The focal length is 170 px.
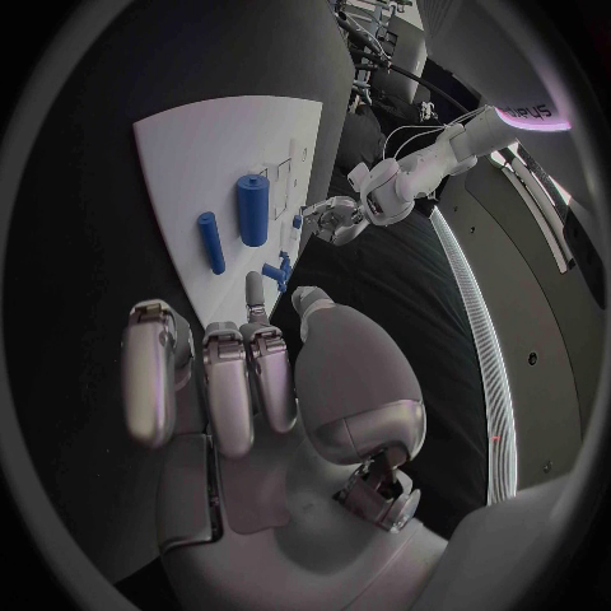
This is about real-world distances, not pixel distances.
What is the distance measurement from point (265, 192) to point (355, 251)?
1.320 m

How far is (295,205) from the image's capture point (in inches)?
13.54

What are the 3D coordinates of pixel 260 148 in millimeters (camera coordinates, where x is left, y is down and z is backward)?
(47, -143, -161)

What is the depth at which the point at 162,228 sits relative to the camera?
89 mm

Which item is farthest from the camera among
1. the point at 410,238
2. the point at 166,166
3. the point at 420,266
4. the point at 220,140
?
the point at 410,238

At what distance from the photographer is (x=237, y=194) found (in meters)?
0.152

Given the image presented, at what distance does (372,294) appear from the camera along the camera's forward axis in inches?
44.91

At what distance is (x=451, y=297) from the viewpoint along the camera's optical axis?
4.403 ft

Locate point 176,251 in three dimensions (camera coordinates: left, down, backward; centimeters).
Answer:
(9.5, -3.3, -10.8)

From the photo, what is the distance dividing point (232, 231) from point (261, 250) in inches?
3.73

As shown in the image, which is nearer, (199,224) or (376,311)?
(199,224)

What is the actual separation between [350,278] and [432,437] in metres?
0.984

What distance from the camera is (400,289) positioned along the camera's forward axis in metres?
1.224

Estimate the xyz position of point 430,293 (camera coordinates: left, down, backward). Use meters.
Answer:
(-1.167, -0.086, -1.286)

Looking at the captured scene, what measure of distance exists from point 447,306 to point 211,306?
1814 mm

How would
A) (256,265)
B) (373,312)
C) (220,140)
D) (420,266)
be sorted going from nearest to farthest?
(220,140), (256,265), (373,312), (420,266)

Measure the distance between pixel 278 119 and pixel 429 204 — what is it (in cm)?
346.9

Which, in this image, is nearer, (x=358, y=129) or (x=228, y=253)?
(x=228, y=253)

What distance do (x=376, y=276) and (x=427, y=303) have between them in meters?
0.506

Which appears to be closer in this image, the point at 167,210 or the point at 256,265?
the point at 167,210

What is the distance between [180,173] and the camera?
0.086 metres

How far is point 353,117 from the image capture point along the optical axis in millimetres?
1044

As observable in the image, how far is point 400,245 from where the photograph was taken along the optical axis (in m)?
1.570
